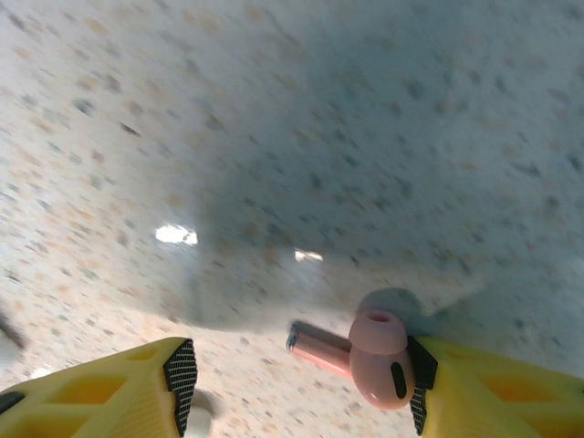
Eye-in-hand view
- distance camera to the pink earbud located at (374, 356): 8.4 cm
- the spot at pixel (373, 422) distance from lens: 10.5 cm
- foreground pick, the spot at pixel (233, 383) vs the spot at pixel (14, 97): the spot at pixel (14, 97)
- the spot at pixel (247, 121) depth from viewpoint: 7.6 cm
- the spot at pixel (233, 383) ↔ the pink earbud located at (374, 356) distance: 4.9 cm
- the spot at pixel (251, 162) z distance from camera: 8.0 cm
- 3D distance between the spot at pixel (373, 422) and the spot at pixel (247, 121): 9.2 cm
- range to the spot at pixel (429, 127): 7.0 cm
